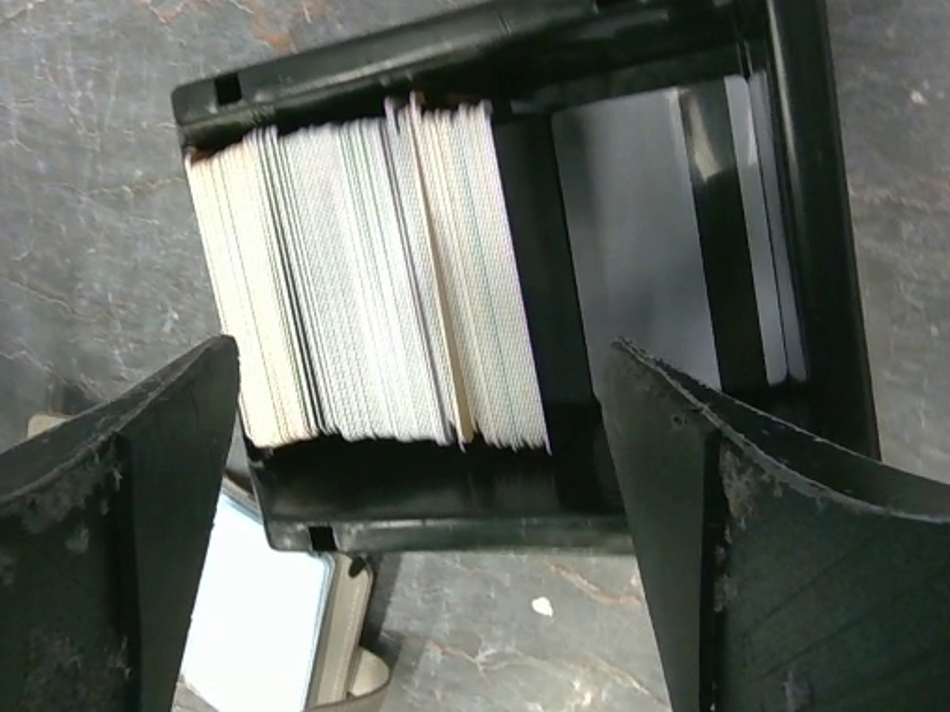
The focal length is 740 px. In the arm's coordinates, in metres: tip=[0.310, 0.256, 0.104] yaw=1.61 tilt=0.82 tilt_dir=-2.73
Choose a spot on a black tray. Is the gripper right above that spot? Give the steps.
Black tray: pixel (705, 30)
Spot straight below the gripper: (470, 318)
Error right in the image: about 0.053 m
Error up in the image: about 0.067 m
Image right, in the arm's axes = (cos(yaw), sin(yaw)) = (cos(1.61), sin(1.61)) = (-0.039, 0.999)
Image up, in the arm's axes = (-sin(yaw), cos(yaw)) = (-0.999, -0.039)
Move = error right * image right + error up * image up = 0.053 * (-0.039, 0.999) + 0.067 * (-0.999, -0.039) = (-0.069, 0.050) m
Goal = tip + move = (0.310, 0.256) + (-0.069, 0.050) = (0.241, 0.306) m
Length of the move = sqrt((-0.069)^2 + 0.050^2) = 0.085 m
Lined up (within 0.02 m)? 0.085 >= 0.02, so no
